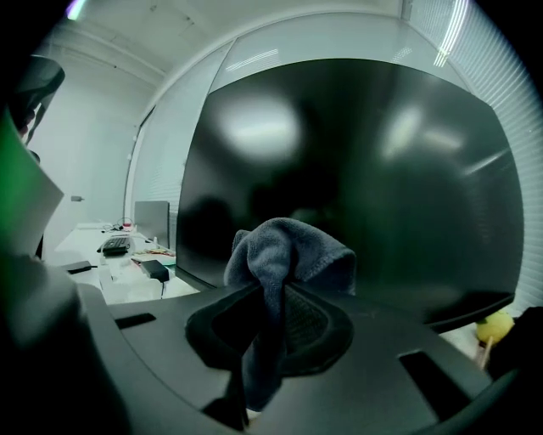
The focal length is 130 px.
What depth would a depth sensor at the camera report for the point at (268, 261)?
~9.4 cm
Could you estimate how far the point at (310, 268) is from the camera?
~9.2 cm
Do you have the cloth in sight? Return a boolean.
True
